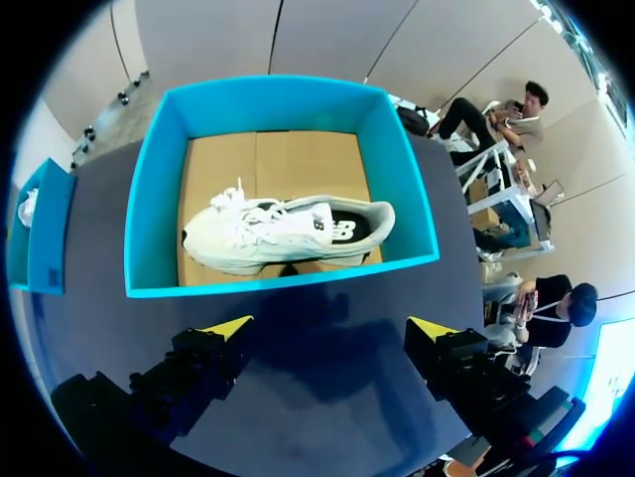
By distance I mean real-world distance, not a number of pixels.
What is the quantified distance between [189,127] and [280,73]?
3.976ft

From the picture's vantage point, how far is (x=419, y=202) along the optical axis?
264 millimetres

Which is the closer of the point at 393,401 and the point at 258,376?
the point at 258,376

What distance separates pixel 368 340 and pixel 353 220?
21.0 centimetres

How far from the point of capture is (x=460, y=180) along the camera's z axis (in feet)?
4.030

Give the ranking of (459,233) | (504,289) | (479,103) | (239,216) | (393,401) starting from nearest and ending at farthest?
(239,216), (393,401), (459,233), (504,289), (479,103)

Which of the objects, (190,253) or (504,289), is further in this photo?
(504,289)

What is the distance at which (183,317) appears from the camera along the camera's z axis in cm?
26.0

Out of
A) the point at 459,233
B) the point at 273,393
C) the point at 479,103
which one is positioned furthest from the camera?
the point at 479,103

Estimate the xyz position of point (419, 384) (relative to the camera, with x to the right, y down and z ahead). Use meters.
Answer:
(0.189, 0.300, 0.347)

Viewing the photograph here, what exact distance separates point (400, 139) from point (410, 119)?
1674 millimetres

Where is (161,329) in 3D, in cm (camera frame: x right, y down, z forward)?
(-28.4, 14.2, 24.2)

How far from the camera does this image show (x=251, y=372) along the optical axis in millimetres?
274

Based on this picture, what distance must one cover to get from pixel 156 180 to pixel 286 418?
0.433 m

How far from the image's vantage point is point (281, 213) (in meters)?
0.247

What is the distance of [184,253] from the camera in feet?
0.910

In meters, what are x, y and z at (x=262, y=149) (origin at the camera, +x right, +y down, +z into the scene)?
(-0.127, -0.176, 0.346)

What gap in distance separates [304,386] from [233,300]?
0.184 meters

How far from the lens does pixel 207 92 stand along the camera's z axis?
0.714 feet

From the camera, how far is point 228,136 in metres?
0.330

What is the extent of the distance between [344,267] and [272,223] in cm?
15.0

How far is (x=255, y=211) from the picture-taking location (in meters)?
0.243

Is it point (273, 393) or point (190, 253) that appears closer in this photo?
point (190, 253)
